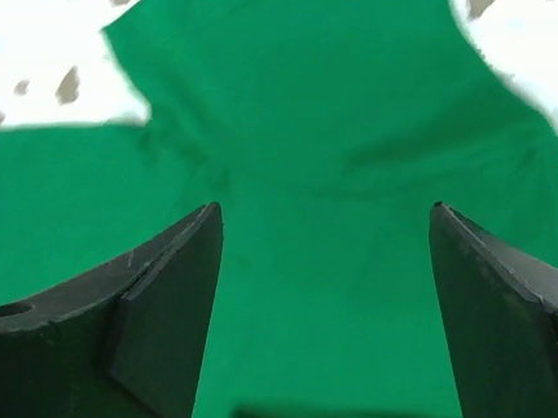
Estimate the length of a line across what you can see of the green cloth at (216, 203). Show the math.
Real size ≈ 24.4 cm
Edge pixels: (107, 28), (346, 411)
Apparent size = √((346 - 107)² + (411 - 28)²) = 451 px
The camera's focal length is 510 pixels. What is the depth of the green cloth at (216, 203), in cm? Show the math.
Depth = focal length · real size / apparent size = 510 · 24.4 / 451 = 27.6 cm
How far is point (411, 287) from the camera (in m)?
0.258
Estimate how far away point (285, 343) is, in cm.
27.8
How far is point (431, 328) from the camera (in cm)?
25.8
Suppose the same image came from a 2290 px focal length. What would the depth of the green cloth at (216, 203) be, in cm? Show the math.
Depth = focal length · real size / apparent size = 2290 · 24.4 / 451 = 123.9 cm
